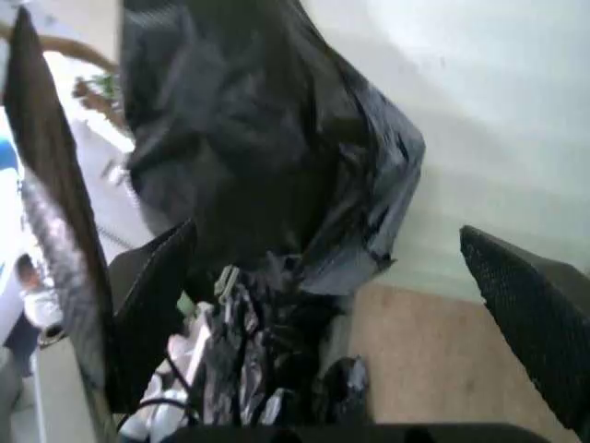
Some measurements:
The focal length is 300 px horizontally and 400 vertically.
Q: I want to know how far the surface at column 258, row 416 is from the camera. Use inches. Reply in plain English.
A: Seen from the camera, the surface at column 258, row 416 lies at a depth of 32.4 in.
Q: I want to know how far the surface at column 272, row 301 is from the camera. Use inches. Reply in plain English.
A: Seen from the camera, the surface at column 272, row 301 lies at a depth of 36.9 in.
